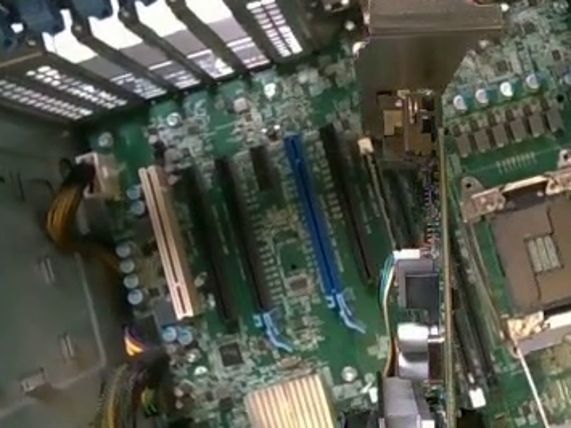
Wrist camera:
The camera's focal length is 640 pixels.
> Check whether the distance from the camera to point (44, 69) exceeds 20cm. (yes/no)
Yes
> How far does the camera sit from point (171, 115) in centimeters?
37.3
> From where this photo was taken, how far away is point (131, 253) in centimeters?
37.1
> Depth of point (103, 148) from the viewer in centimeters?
38.1
